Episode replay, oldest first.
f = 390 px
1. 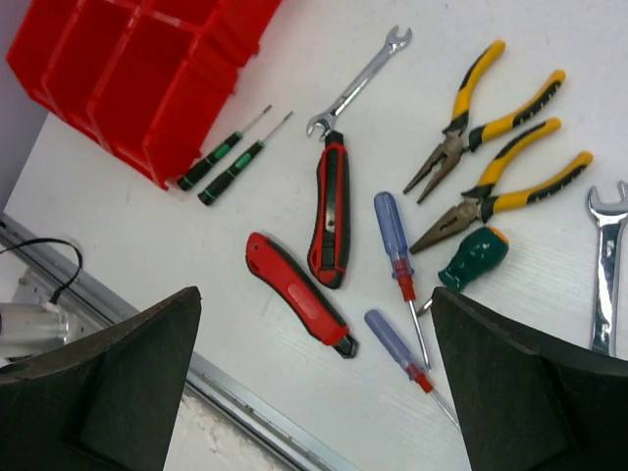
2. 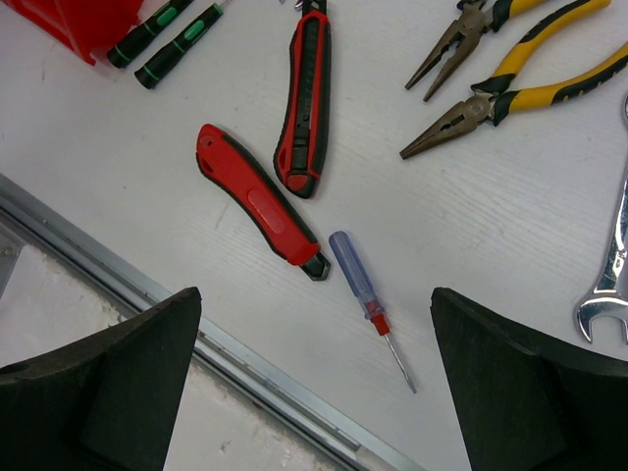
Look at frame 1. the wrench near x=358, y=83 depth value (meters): 0.409
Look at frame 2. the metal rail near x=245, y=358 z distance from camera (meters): 0.324
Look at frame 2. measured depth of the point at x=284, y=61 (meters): 0.321
